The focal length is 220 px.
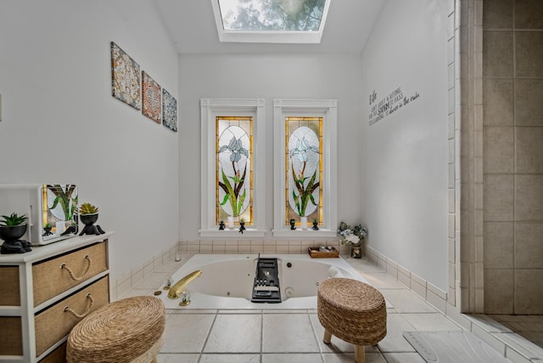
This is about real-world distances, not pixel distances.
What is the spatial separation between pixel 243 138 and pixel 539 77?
2.17 metres

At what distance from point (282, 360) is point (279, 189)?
60.0 inches

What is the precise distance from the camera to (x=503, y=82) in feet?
3.83

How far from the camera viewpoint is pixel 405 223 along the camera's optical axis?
1622 millimetres

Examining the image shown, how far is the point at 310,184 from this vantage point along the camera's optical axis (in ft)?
7.98

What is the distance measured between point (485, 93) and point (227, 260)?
88.7 inches

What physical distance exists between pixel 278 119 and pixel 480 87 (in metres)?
1.57

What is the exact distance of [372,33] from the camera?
2.08 m

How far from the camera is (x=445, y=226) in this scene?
1.26 metres

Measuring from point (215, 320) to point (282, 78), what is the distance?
2235mm

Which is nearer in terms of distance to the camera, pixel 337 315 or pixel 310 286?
pixel 337 315

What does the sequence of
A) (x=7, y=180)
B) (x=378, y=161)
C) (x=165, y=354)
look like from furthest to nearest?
(x=378, y=161)
(x=165, y=354)
(x=7, y=180)

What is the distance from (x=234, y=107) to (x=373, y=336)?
2.22 m

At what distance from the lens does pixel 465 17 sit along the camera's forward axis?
1.17m

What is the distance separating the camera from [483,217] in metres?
1.17

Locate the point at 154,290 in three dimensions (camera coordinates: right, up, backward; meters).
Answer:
(-0.84, -0.78, -1.54)

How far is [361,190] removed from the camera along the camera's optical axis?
2342 mm

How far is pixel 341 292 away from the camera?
1.09m

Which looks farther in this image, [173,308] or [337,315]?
[173,308]

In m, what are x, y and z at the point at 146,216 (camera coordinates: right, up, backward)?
(-1.00, -0.28, -1.72)

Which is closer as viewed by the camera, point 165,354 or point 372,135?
point 165,354

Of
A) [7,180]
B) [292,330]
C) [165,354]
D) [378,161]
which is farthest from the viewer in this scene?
[378,161]

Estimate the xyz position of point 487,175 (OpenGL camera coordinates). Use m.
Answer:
(1.18, 0.03, -1.17)
